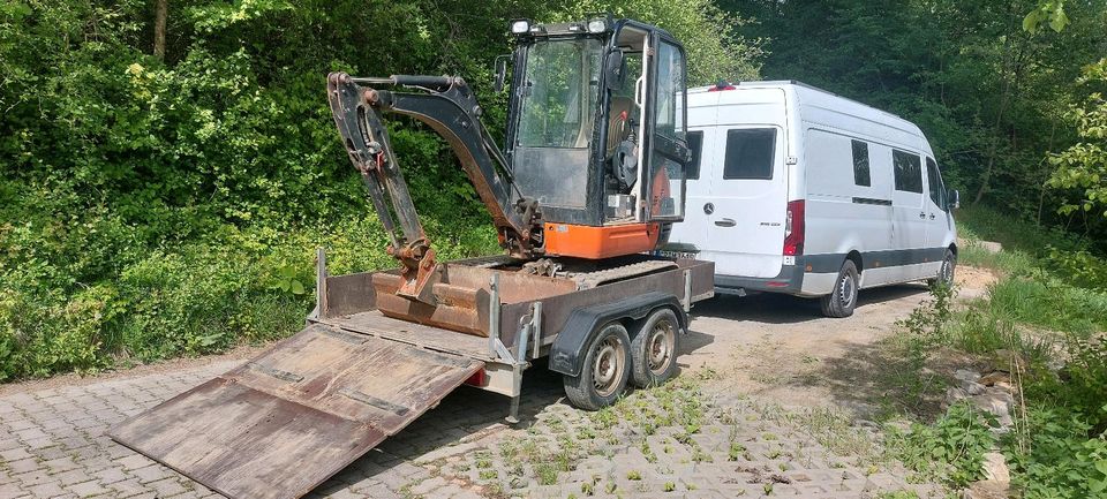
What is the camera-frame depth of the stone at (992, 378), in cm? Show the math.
Edge pixels: (979, 382), (1010, 374)
True size across the line of sight ~ 27.2 cm
Size in the image = sqrt((1010 - 979)**2 + (382 - 374)**2) = 32 px
Focal length ~ 780 px
Distance from the camera = focal length * true size / size in the image = 780 * 27.2 / 32 = 663.0 cm
